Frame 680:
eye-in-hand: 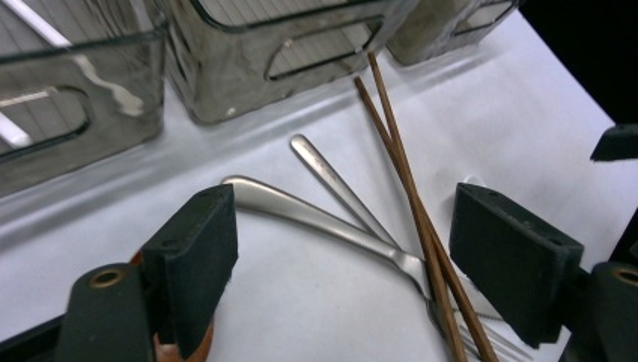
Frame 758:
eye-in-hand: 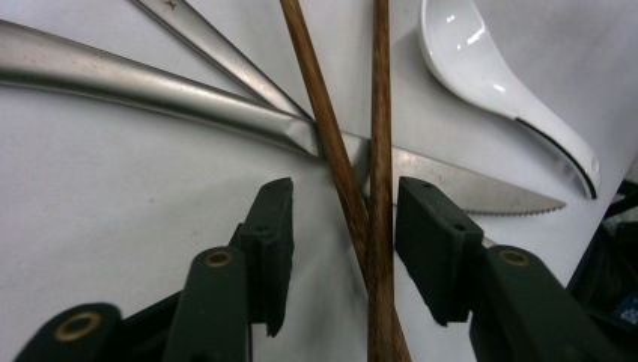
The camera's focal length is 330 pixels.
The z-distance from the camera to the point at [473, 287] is seven centimetres.
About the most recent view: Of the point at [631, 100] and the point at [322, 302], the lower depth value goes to the point at [322, 302].
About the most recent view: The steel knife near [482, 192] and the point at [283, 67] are nine centimetres apart.
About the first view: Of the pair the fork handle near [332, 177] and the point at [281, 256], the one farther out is the fork handle near [332, 177].
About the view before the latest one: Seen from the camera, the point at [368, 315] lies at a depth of nineteen centimetres.
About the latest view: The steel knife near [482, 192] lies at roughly thirteen centimetres from the camera.
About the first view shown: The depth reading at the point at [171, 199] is seventeen centimetres.
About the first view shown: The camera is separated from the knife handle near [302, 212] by nineteen centimetres.
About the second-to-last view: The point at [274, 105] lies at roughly twenty-one centimetres from the camera.
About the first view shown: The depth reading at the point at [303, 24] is fifteen centimetres.
